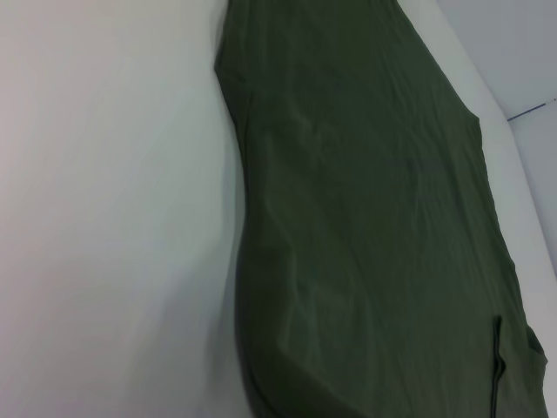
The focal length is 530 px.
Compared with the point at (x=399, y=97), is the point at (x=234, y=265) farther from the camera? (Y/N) N
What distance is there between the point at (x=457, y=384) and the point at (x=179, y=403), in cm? 27.0
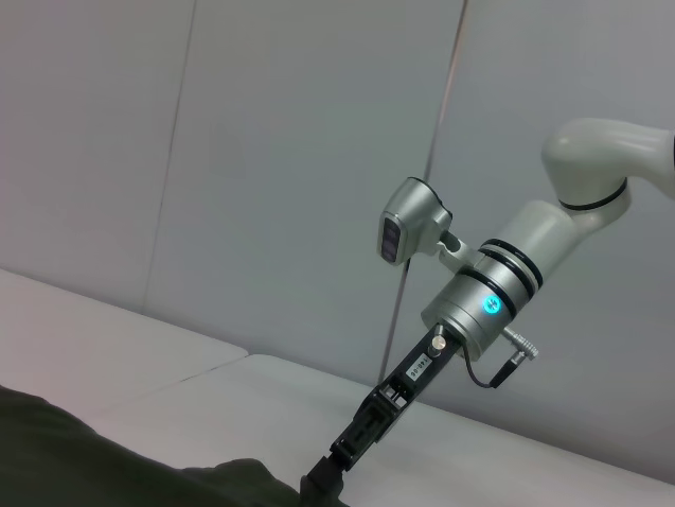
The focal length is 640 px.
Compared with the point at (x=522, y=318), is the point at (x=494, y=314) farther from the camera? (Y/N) N
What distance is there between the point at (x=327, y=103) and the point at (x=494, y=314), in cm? 44.4
